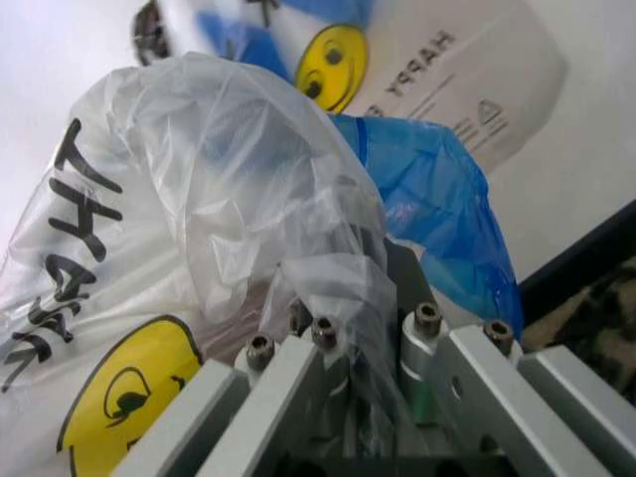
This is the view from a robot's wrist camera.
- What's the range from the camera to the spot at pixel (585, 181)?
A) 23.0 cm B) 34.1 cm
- B
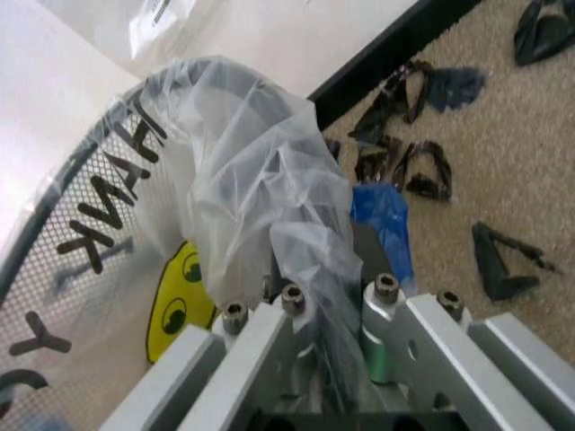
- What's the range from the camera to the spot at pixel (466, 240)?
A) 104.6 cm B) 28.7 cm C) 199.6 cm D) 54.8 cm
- B
